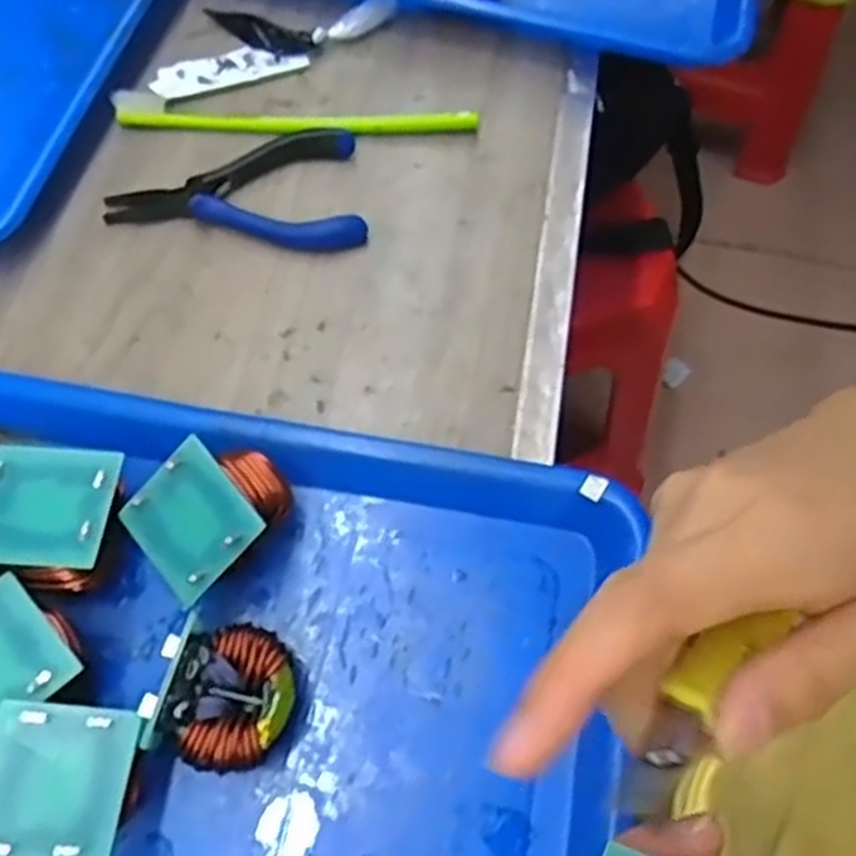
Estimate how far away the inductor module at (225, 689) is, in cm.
31.2
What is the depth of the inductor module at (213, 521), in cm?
33.4
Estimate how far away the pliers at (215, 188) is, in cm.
42.6
